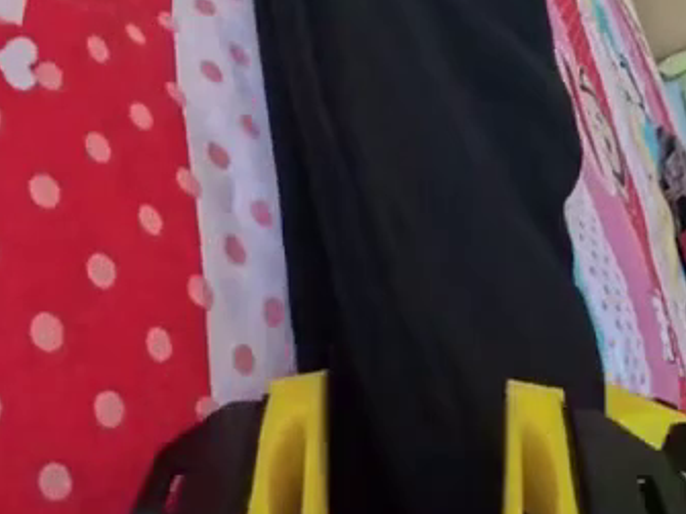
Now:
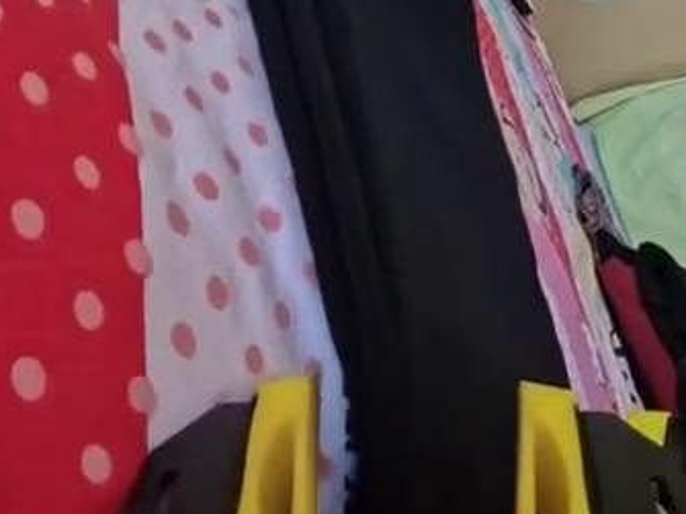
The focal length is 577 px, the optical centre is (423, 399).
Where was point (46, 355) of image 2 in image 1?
[123, 387]
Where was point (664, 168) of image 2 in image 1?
out of view
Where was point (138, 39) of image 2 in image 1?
[195, 73]
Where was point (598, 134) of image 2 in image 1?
out of view
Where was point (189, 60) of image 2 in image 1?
[245, 85]
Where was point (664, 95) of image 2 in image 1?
out of view
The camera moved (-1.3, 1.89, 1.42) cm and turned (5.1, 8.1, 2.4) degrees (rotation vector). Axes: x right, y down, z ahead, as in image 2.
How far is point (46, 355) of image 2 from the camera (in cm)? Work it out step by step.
Match in image 1: (123, 387)
Lens distortion: too large to triangulate
Depth by eye ≈ 9.1 cm
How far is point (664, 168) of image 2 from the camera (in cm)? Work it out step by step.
Match in image 1: out of view, so can't triangulate
Depth by eye ≈ 207.9 cm
